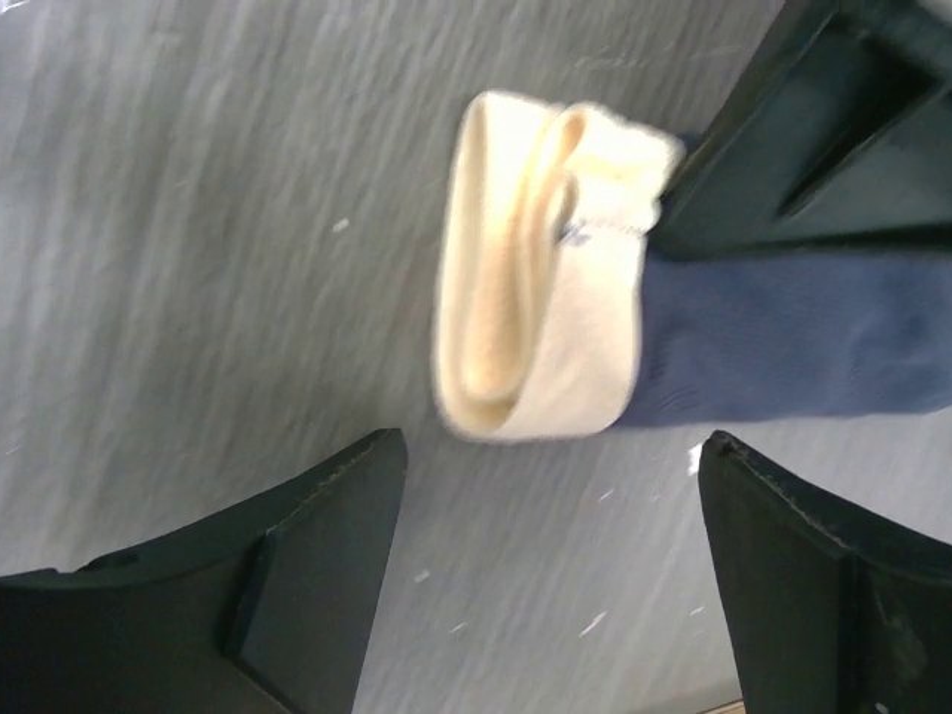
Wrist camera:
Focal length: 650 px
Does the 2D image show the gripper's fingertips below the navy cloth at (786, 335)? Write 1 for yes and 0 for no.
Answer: 1.
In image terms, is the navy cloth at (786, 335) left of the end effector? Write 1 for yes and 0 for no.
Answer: 0
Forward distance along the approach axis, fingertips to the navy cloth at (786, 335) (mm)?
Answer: Approx. 44 millimeters.
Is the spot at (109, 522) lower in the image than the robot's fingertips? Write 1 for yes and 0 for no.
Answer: 1.
